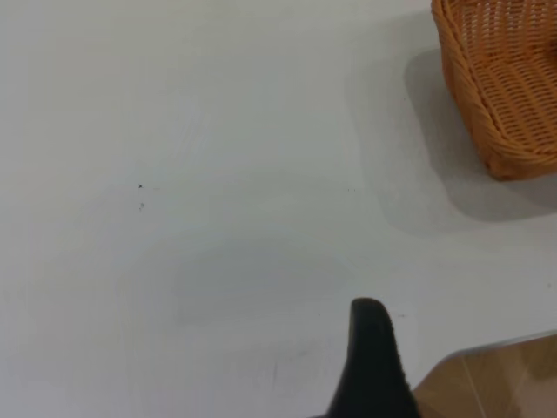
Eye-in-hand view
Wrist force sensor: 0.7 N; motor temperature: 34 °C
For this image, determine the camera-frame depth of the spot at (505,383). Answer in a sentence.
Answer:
Along the camera's viewing axis, the spot at (505,383) is 42.3 inches out.
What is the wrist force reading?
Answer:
The wrist force reading is 0.7 N.
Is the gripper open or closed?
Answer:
It can't be told from this view, as only a dark part at the bottom edge is visible.
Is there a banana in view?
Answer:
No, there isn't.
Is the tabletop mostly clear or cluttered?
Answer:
The tabletop is mostly clear.
